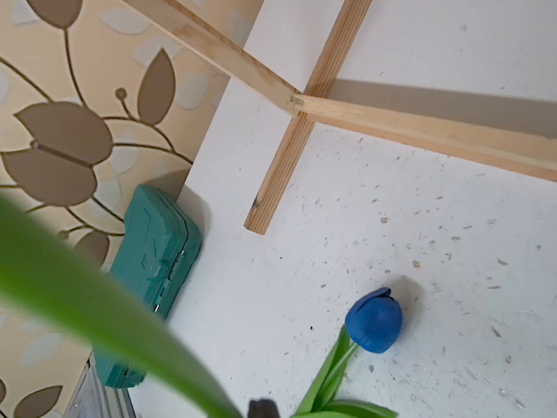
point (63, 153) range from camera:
55.6 centimetres
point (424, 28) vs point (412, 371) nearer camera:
point (412, 371)
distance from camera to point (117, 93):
56.9 centimetres
